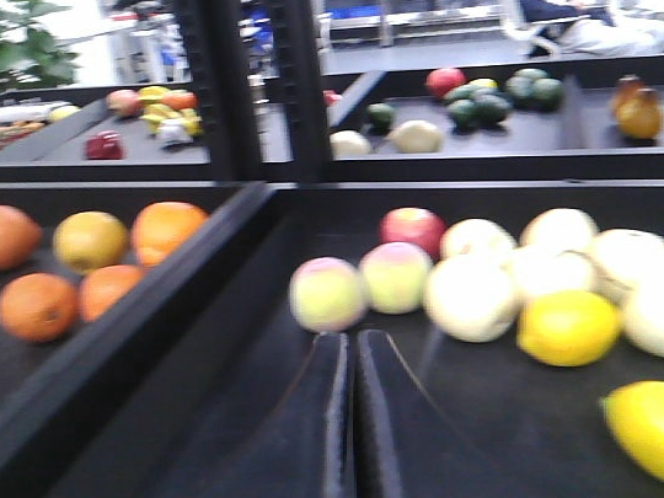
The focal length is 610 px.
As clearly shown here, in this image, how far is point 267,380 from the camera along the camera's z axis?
1.896 ft

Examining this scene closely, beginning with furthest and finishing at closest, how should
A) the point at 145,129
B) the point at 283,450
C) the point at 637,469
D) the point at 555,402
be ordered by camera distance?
the point at 145,129
the point at 555,402
the point at 637,469
the point at 283,450

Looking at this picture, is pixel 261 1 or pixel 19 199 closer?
pixel 261 1

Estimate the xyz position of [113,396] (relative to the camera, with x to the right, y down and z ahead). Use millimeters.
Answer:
(-178, 120, 510)

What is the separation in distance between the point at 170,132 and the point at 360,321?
2.868 feet

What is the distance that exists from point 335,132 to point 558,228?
0.583 m

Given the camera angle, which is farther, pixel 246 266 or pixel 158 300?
pixel 246 266

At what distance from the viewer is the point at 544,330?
1.720 ft

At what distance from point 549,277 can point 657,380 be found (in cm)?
12.4

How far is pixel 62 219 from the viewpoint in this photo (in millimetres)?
992

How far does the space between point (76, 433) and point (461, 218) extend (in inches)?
20.42

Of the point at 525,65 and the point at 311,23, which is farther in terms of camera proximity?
the point at 525,65

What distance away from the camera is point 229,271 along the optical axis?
0.702 meters

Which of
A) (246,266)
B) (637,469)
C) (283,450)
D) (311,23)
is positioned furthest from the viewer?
(311,23)

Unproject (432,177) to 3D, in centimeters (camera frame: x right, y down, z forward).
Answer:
(14.8, -10.6, 89.4)

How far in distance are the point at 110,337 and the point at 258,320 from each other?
17.5 centimetres

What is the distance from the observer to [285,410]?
8.8 centimetres

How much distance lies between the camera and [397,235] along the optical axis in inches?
27.44

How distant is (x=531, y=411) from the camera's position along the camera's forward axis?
0.498 metres

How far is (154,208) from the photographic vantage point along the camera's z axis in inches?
30.64

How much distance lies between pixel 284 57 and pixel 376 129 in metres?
0.523

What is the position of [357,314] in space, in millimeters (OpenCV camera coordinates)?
(26, 67, 625)

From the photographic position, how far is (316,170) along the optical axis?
86.1 cm
